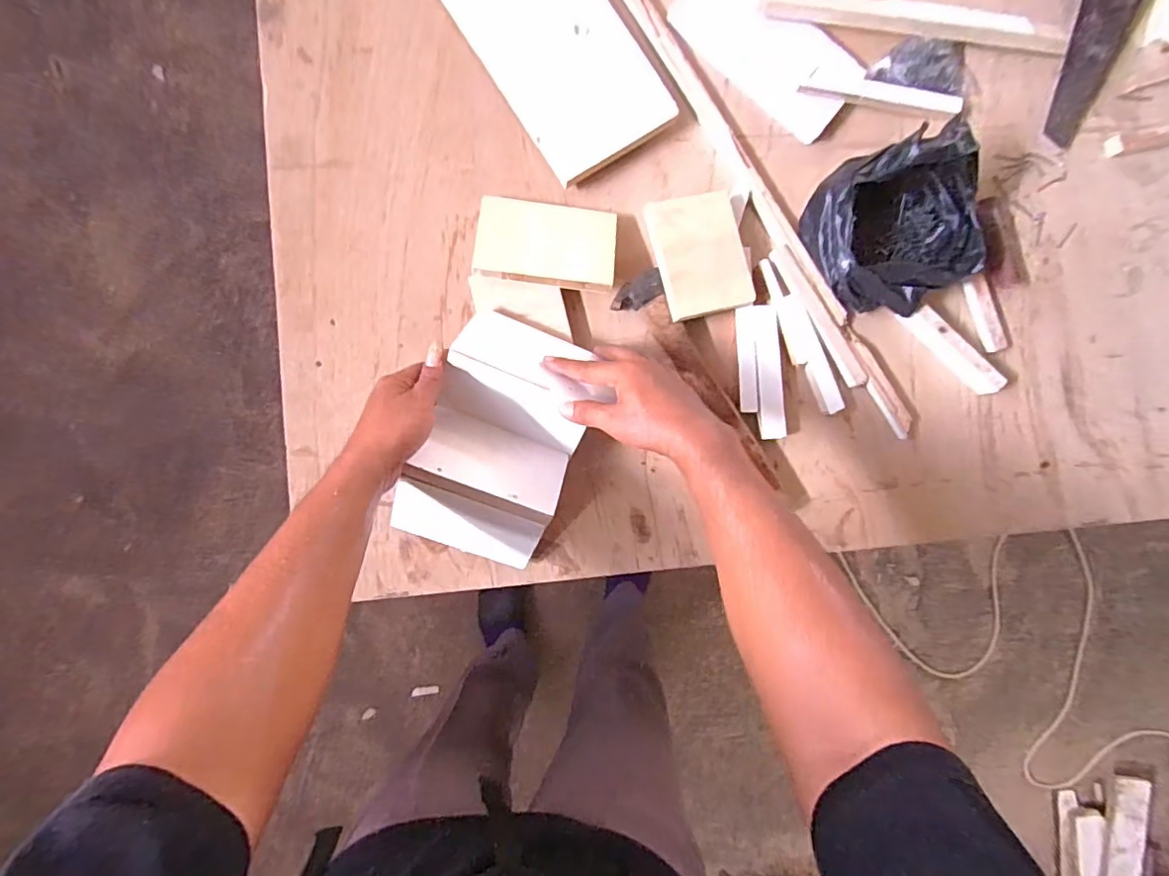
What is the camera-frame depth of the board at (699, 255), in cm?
59.6
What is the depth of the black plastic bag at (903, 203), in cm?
60.2
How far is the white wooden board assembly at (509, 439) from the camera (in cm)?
54.9
